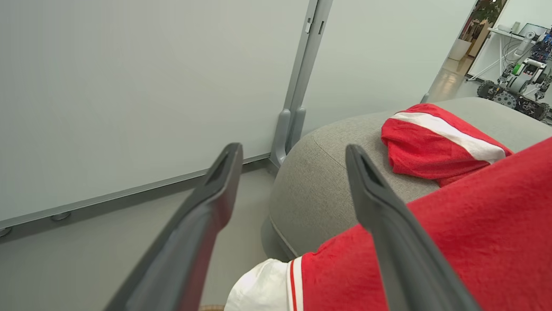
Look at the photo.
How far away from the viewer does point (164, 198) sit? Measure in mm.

Its depth is about 713 mm.

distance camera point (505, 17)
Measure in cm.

Estimated at 293.9 cm.

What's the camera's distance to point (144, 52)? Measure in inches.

18.1 in.

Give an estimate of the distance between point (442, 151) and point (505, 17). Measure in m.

About 4.091 m.

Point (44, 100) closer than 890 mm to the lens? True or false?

True

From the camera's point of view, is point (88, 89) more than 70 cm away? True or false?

False

